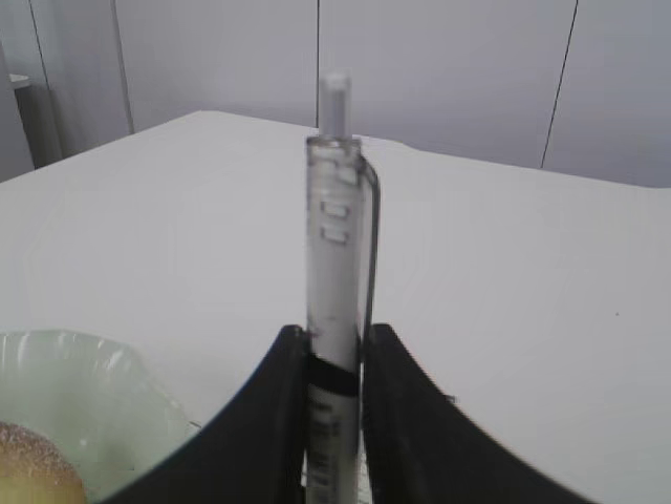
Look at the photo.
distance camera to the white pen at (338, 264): 100 millimeters
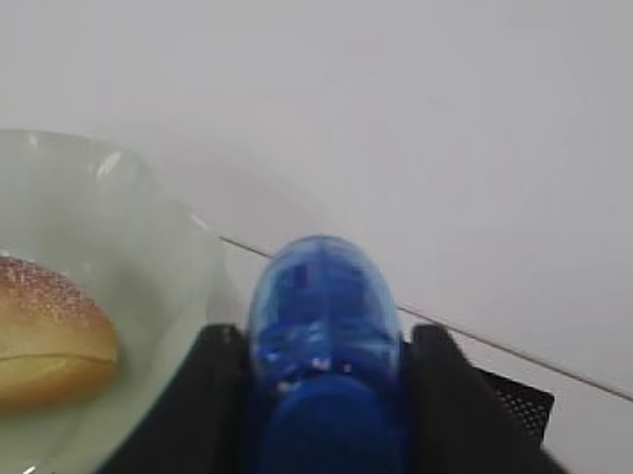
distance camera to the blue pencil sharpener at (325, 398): 95 millimeters
